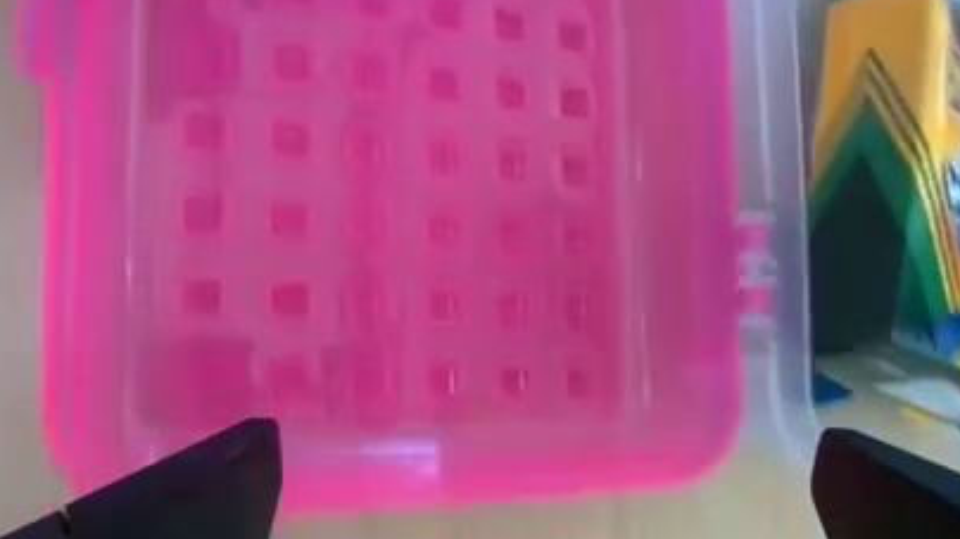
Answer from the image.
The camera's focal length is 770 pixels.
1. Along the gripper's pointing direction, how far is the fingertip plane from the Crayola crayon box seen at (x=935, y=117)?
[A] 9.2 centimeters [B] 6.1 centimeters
[A] 9.2 centimeters
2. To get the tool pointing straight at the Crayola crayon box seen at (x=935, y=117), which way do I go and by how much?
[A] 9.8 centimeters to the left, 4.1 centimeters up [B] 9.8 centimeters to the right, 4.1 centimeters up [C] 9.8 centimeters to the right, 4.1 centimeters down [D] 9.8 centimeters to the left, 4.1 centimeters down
[B] 9.8 centimeters to the right, 4.1 centimeters up
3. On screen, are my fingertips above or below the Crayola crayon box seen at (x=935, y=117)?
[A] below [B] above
[A] below
